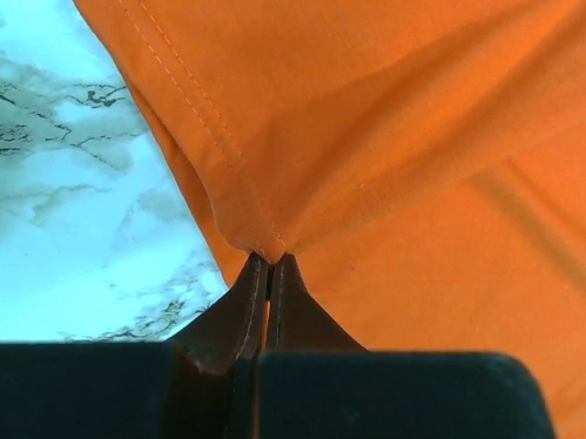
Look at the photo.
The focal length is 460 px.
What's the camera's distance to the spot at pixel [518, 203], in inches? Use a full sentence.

In this image, the depth of the spot at pixel [518, 203] is roughly 7.7 inches.

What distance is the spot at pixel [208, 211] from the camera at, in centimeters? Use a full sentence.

The z-distance from the camera to the spot at pixel [208, 211] is 18.1 centimeters.

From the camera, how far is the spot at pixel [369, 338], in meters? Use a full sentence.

Relative to the camera, the spot at pixel [369, 338] sits at a depth of 0.223 meters.

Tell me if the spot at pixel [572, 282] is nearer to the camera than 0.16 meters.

Nope

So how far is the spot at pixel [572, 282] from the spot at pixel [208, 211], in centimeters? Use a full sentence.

The distance from the spot at pixel [572, 282] to the spot at pixel [208, 211] is 17.5 centimeters.

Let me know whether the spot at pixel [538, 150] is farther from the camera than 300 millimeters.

Nope

